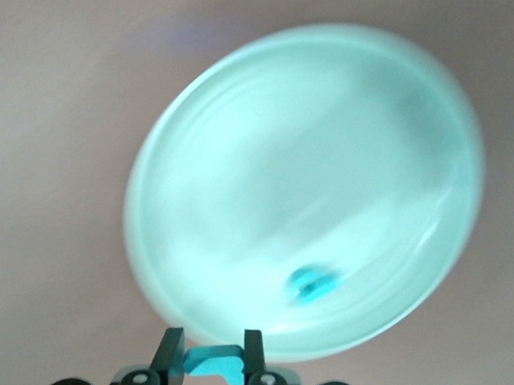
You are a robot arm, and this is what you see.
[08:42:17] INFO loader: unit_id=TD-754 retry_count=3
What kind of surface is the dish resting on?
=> It is resting on a plain, greyish-brown surface.
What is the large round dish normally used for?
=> Holding or serving food
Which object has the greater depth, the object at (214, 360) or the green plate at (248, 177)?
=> the green plate
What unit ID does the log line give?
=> The unit ID in the log line is TD-754.
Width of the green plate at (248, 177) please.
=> 0.232 meters
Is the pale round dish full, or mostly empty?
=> It is mostly empty, with just one small blue object in it.
